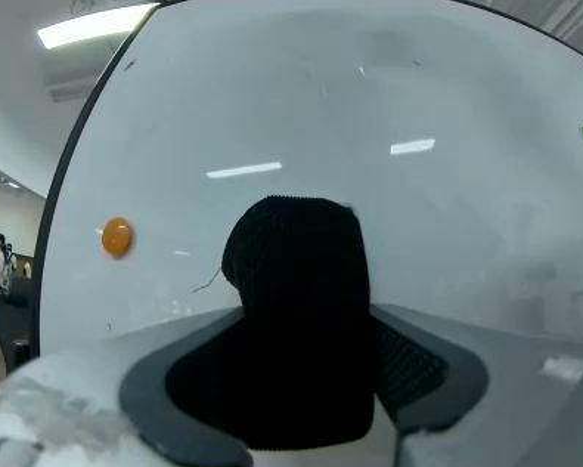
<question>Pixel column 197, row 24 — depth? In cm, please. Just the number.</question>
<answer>21.6</answer>
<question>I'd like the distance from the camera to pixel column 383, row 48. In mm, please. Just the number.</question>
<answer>185</answer>
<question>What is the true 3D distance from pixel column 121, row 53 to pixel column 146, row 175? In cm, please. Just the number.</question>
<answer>25.3</answer>
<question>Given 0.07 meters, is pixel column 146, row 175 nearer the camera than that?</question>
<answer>No</answer>
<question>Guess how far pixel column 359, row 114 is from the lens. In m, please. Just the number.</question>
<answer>0.167</answer>
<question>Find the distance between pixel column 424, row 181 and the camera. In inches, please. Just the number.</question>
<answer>6.0</answer>
